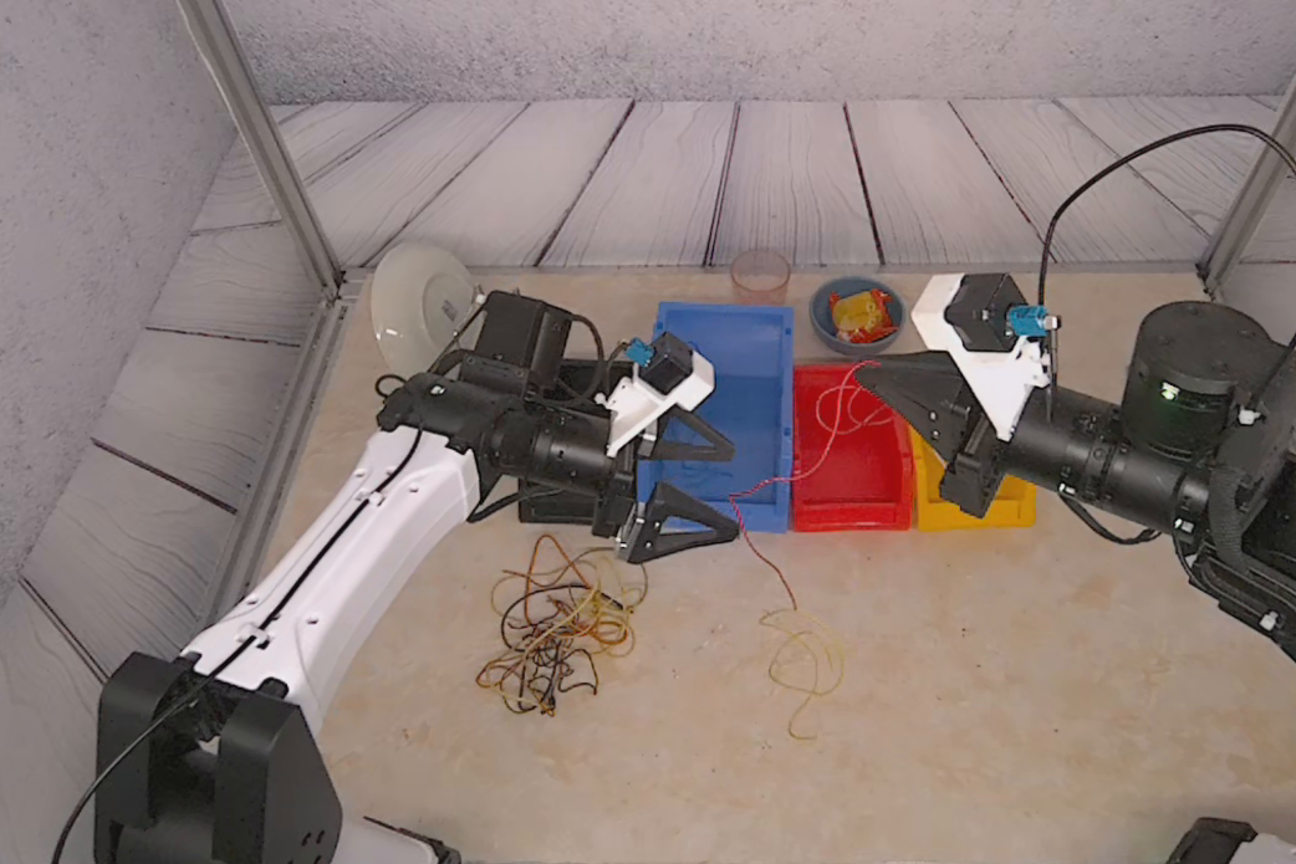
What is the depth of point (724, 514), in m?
0.68
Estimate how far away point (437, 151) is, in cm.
113.4
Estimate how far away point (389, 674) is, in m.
0.89
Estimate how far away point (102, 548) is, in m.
0.83
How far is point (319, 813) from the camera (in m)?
0.45
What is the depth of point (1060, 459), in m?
0.50
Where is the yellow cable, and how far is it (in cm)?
(838, 603), 94.8 cm
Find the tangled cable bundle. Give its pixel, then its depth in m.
(557, 619), 0.904 m
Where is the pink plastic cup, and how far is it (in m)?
(756, 279), 1.147 m
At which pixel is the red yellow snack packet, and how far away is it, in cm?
(868, 313), 113.6 cm
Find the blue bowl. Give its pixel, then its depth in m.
(868, 315), 1.136 m
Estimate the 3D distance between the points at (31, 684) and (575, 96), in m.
0.75
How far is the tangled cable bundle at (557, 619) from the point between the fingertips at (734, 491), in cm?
29.7
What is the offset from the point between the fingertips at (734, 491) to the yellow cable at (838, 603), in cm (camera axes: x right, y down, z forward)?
10.9, 15.1, 23.5
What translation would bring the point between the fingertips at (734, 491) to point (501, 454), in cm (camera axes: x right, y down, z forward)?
-14.8, -4.3, -12.1
